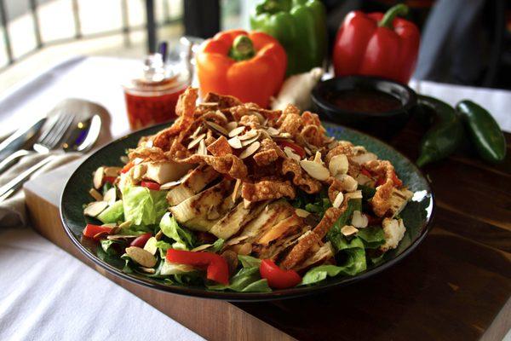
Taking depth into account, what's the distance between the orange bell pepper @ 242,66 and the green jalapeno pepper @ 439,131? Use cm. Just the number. 21.5
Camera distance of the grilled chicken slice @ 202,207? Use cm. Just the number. 60.7
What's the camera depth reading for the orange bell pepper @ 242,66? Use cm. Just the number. 84.8
